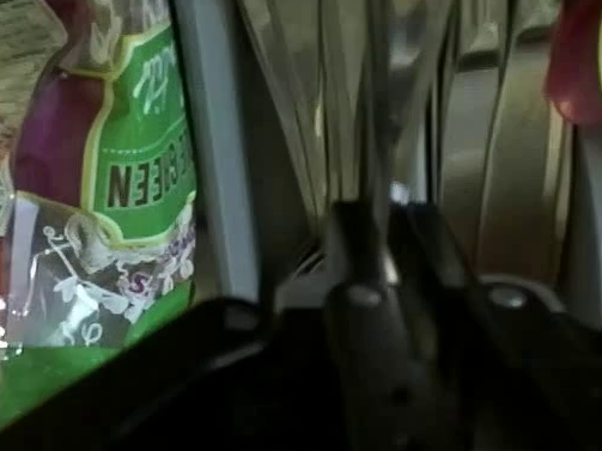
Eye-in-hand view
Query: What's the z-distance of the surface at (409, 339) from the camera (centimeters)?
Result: around 12.1 centimeters
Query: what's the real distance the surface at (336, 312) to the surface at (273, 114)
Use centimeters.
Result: around 19.6 centimeters
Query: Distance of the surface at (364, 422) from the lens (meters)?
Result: around 0.095 meters
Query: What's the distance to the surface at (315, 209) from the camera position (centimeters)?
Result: around 32.4 centimeters
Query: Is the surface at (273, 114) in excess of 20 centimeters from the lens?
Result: yep
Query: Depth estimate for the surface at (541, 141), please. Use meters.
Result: around 0.301 meters
